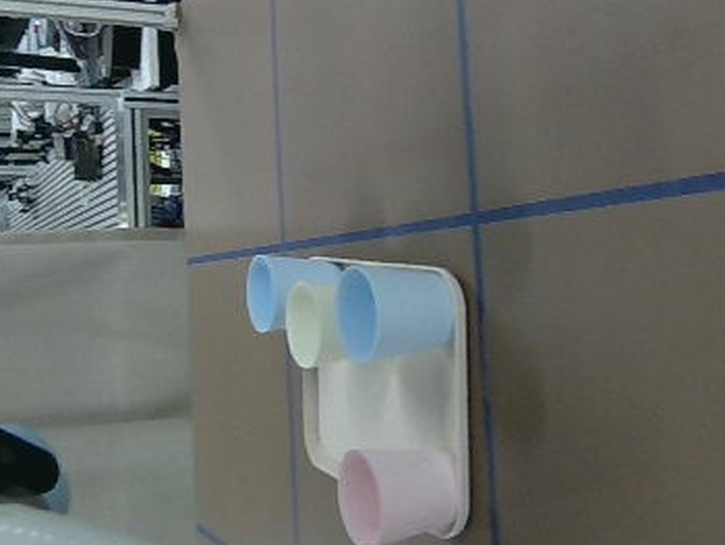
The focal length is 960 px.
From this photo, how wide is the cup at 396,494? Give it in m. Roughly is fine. 0.07
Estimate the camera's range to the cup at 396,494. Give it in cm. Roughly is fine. 72
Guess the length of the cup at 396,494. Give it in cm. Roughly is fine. 10
